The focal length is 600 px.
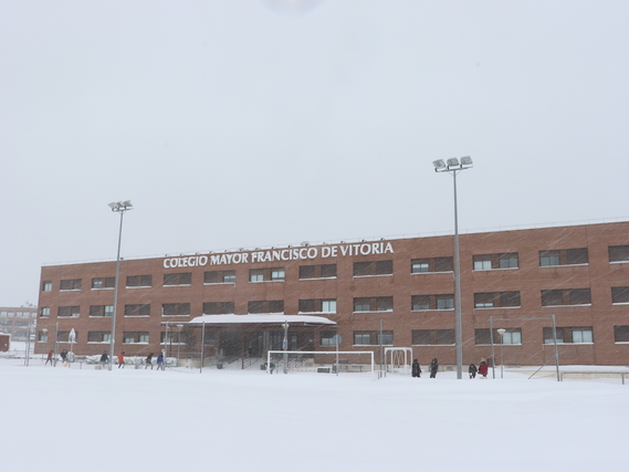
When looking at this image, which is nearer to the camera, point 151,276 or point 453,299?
point 453,299

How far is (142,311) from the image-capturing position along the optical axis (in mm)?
63821

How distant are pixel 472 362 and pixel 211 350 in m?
24.9

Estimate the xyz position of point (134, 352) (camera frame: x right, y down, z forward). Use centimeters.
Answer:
(-1902, 1226, 6317)

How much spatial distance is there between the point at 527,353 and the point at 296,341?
2032cm

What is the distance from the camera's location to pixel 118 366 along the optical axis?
1784 inches

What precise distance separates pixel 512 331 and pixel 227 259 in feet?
92.9

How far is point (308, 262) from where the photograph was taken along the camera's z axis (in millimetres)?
55729

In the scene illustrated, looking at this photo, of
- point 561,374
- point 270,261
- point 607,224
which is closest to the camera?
point 561,374

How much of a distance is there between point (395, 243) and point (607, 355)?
61.3 ft

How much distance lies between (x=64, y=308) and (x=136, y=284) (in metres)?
11.5

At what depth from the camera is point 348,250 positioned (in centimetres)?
5412

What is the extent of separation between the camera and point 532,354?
45302 mm

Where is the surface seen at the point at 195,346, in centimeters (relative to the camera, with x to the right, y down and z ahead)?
(-1173, 1086, 5871)

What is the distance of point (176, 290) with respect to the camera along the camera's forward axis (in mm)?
62116

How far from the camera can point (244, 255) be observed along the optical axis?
59.1m

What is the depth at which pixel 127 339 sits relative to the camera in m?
64.0

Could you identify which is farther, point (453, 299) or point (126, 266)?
point (126, 266)

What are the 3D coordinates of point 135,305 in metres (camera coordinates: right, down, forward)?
(-19.28, 7.50, 64.43)

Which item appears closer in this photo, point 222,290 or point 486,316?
point 486,316

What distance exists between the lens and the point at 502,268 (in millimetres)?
47696

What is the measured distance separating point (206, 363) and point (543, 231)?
3113cm

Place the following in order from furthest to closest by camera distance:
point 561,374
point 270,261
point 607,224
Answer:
point 270,261 → point 607,224 → point 561,374
